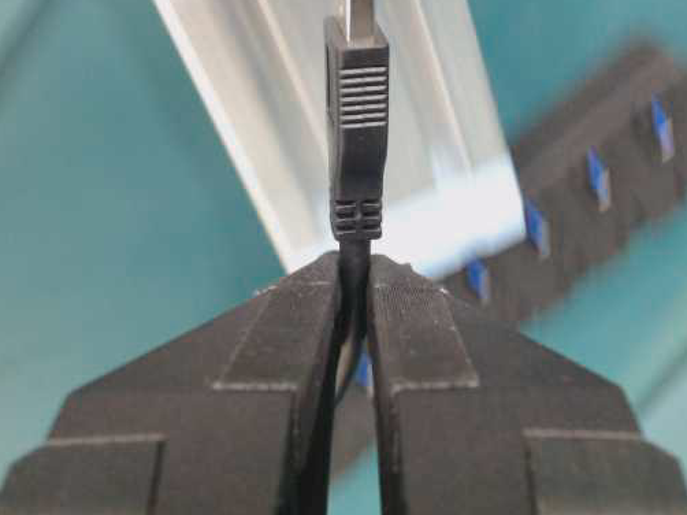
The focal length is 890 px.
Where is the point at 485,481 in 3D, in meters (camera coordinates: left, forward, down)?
(-0.012, 0.073, 0.018)

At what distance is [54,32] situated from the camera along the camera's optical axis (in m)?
0.194

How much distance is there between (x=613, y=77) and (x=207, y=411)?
0.592ft

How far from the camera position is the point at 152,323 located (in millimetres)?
243

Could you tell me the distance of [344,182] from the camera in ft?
0.479

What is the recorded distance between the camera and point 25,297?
0.753 ft

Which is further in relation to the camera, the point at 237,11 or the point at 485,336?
the point at 237,11

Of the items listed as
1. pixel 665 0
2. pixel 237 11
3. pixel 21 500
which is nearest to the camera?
pixel 21 500

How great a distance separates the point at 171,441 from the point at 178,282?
164 mm

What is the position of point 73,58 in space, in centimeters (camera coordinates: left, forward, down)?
(6.0, 19.9, -4.4)

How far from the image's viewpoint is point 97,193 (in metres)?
0.218

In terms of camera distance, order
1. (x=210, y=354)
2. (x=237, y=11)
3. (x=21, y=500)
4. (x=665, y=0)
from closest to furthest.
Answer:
(x=21, y=500)
(x=210, y=354)
(x=237, y=11)
(x=665, y=0)

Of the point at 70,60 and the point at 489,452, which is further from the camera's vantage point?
the point at 70,60

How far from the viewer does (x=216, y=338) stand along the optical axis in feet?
0.346

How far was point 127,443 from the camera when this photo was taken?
0.250ft

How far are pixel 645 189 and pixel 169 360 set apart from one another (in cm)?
17.4

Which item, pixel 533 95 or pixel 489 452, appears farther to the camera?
pixel 533 95

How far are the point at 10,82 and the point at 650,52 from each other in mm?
157

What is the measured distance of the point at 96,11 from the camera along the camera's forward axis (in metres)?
0.194

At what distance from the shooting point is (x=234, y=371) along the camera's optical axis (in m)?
0.094

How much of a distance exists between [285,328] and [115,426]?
35 mm

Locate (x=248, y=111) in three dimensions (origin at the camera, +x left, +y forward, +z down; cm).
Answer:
(2.2, 20.8, -3.4)

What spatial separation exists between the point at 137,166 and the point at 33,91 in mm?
30
